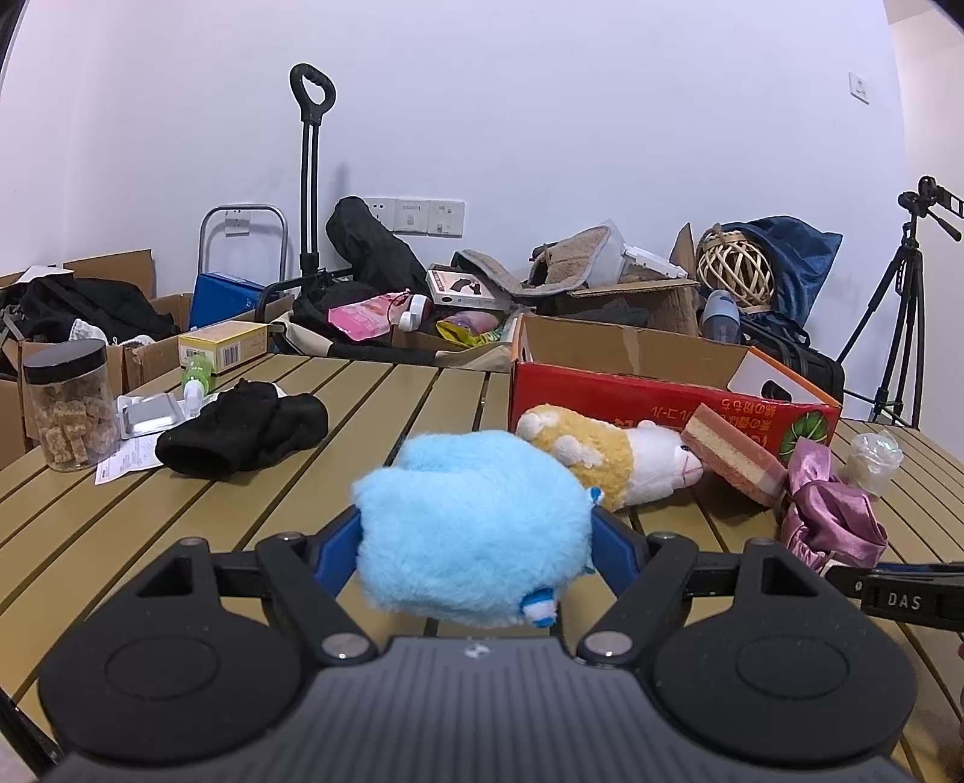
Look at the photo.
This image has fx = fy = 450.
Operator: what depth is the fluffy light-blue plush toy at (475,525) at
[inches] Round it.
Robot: 5in.
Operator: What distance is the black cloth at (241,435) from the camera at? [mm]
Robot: 289mm.
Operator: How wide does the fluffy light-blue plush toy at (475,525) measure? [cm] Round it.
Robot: 7cm.
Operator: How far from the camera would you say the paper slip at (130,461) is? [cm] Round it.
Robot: 28cm.
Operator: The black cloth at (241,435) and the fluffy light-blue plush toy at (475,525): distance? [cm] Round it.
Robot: 23cm.
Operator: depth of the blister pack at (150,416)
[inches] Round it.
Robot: 14in.
